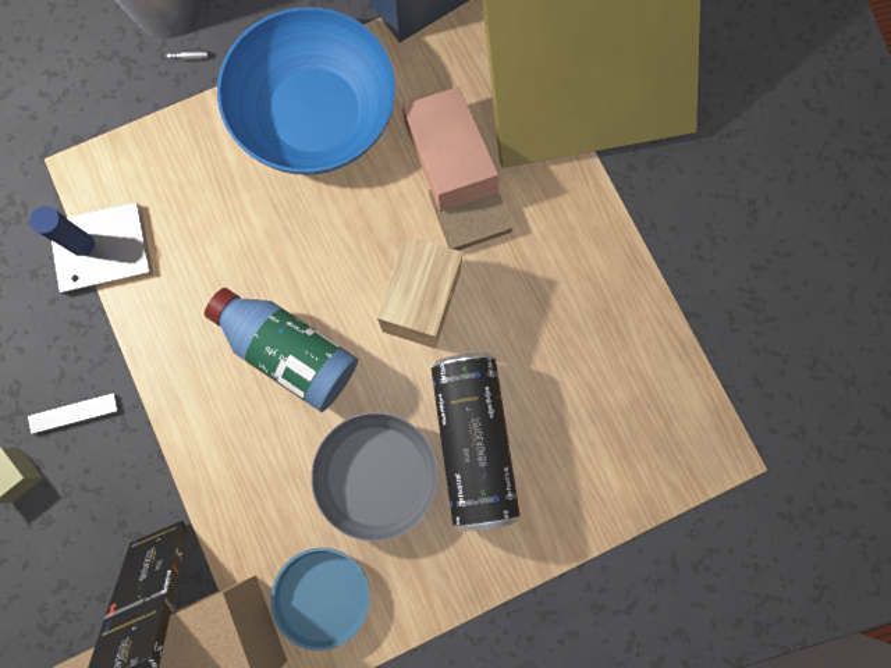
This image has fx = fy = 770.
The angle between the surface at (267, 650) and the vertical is 0 degrees.
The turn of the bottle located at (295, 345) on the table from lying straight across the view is 34 degrees.
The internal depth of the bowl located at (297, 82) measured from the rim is 4 cm.
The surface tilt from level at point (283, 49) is 41 degrees.
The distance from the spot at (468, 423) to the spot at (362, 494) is 11 cm.
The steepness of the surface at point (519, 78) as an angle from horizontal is 41 degrees.
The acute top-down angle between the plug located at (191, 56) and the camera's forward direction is 84 degrees.
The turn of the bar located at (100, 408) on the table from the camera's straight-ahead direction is 71 degrees.
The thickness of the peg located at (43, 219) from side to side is 2 cm.
